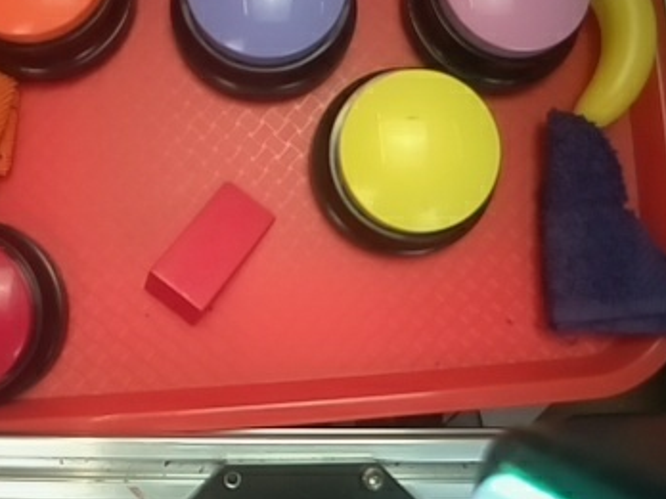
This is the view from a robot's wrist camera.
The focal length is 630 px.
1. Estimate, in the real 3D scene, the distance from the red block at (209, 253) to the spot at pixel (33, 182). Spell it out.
Nine centimetres.
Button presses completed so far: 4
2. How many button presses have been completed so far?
4 button presses
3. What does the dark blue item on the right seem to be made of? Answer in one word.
Fabric
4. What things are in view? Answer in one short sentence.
There are five round buttons, a red block, a blue cloth, a bit of orange cloth and a yellow banana-shaped item on a red tray.
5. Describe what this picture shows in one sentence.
A camera looks down at a red tray holding several round coloured buttons, a block, cloths and a yellow banana-shaped item.
